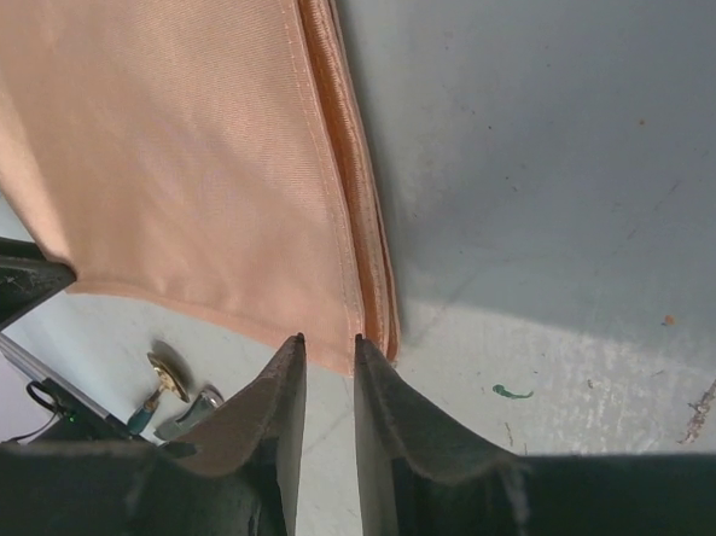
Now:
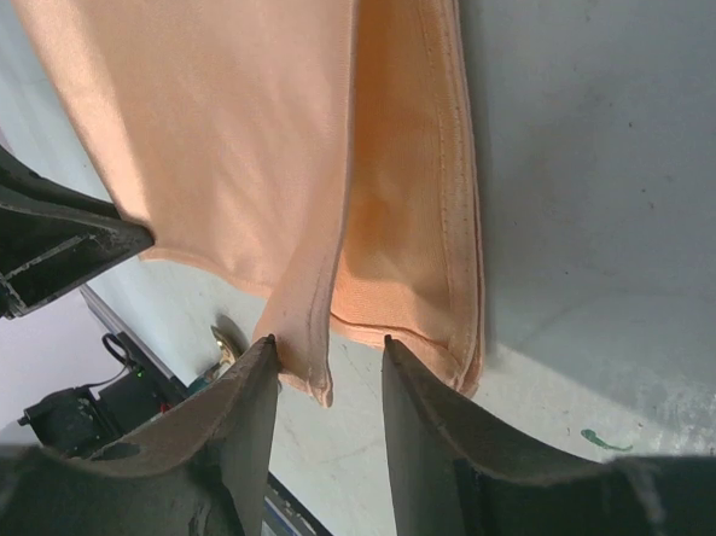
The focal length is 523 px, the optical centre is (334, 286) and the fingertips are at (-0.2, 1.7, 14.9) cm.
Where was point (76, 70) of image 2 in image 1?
out of view
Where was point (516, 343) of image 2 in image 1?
[430, 319]
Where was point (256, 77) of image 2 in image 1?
[173, 110]
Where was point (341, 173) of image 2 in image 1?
[263, 187]
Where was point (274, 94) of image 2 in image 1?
[191, 124]
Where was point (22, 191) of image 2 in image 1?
out of view
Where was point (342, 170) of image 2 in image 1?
[264, 185]
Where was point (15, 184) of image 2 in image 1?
out of view
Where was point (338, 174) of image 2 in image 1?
[261, 189]
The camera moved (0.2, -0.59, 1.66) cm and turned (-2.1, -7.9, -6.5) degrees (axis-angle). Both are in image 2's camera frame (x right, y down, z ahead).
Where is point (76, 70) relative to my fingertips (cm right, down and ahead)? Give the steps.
Match in image 1: out of view, so can't triangulate
Depth: about 23.9 cm
Right of the camera: about -11.9 cm
Down from the camera: about -10.0 cm
From the fingertips = (right, down, depth) - fingertips = (-11.9, -10.0, 23.9) - (-0.2, 1.7, 14.9) = (-11.7, -11.7, 9.0) cm
Would the fingertips close on that exact spot? no
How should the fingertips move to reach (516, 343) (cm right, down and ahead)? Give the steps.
Match in image 1: (430, 319)
Lens distortion: small
With the camera's turn undone = (430, 319) rotated by (2.1, 7.9, 6.5) degrees = (503, 316)
Parallax in y = 316 - 343 = -27 px
Pixels from centre = 316 - 286 = 30 px
Depth = (focal length * move down - pixels from centre * move ahead) / parallax = (523 * (-0.59) - 30 * 1.66) / (-27) = (-308.57 - 49.8) / (-27) = -358.37 / (-27) = 13.3 cm
Right of the camera = (x - centre x) * depth / focal length = (516 - 334) * 13.3 / 523 = 4.6 cm
Down from the camera = (y - centre y) * depth / focal length = (343 - 286) * 13.3 / 523 = 1.4 cm
From the fingertips = (right, down, depth) - fingertips = (4.6, 1.4, 13.3) - (-0.2, 1.7, 14.9) = (4.8, -0.3, -1.6) cm
Would the fingertips close on that exact spot? maybe
